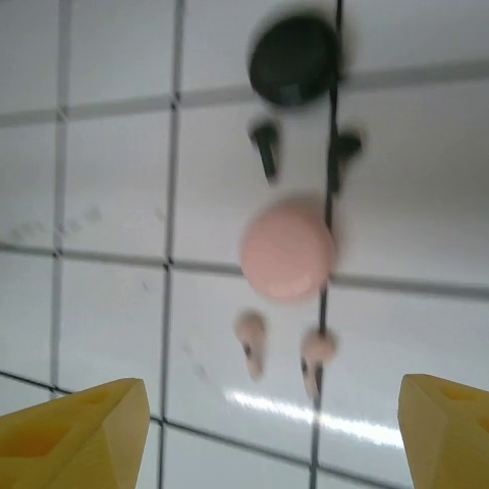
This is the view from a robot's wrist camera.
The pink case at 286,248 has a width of 5 cm.
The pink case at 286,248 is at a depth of 20 cm.
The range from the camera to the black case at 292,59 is 20 cm.
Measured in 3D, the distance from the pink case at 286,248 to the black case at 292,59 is 9 cm.
